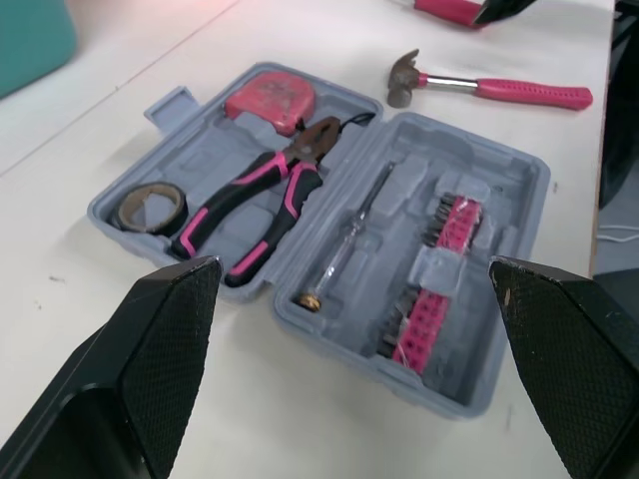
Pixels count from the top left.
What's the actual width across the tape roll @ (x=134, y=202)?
I'd estimate 4.4 cm.
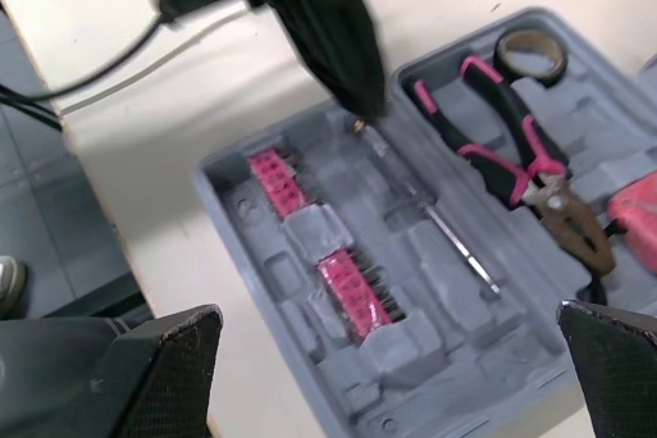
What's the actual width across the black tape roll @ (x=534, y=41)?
I'd estimate 4.5 cm.
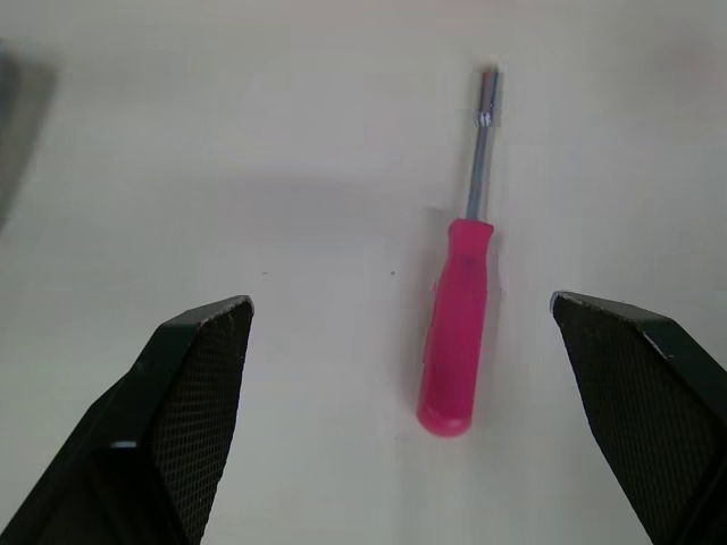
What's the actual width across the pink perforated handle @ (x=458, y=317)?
I'd estimate 2.0 cm.
